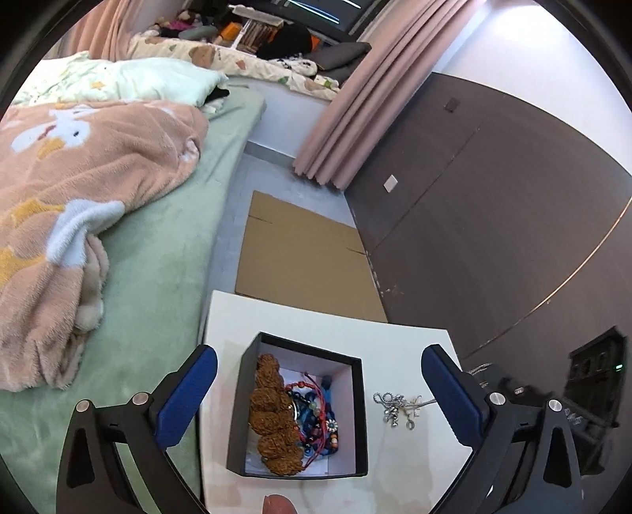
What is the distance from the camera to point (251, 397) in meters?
0.149

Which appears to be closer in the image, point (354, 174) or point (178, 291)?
point (178, 291)

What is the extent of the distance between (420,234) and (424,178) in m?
0.311

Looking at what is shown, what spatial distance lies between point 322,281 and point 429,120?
110.0 centimetres

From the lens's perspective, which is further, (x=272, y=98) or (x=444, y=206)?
(x=272, y=98)

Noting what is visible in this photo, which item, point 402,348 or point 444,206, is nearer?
point 402,348

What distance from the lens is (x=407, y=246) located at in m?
1.096

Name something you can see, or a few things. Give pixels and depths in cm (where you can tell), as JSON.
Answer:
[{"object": "green sheet", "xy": [158, 276], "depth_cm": 23.1}, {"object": "white table", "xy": [316, 320], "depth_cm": 31.1}, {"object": "silver chain", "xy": [388, 405]}, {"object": "brown bead bracelet", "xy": [273, 414]}, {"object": "pink blanket", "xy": [78, 178]}, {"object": "black box", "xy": [358, 419], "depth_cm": 18.9}]

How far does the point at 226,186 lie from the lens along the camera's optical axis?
42.4 centimetres

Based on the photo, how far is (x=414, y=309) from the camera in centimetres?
97.0

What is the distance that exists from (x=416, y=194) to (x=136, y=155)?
1169mm

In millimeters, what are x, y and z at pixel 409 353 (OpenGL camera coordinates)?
(147, -126, -357)

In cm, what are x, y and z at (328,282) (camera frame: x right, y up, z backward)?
(4.9, -3.1, -107.3)

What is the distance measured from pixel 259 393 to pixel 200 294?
15.5 cm

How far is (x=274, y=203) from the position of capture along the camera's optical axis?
1265mm

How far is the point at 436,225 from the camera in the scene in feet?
3.143

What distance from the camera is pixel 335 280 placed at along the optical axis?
1.098m

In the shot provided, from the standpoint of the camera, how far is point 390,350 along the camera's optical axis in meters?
0.342
